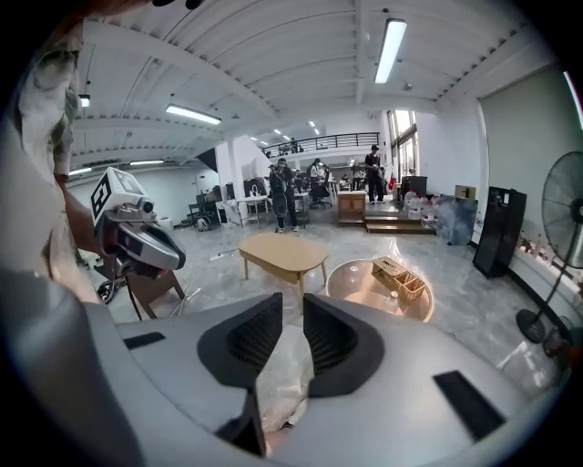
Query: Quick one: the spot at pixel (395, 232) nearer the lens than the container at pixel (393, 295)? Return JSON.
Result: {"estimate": false}
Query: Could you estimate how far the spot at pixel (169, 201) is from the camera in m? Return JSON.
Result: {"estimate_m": 4.83}
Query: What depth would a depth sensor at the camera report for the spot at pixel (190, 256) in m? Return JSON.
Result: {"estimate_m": 2.30}
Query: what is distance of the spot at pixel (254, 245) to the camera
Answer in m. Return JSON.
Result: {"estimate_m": 1.41}
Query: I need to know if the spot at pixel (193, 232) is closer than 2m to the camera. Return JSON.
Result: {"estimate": false}
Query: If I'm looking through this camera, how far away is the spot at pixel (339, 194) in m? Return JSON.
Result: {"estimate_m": 2.90}
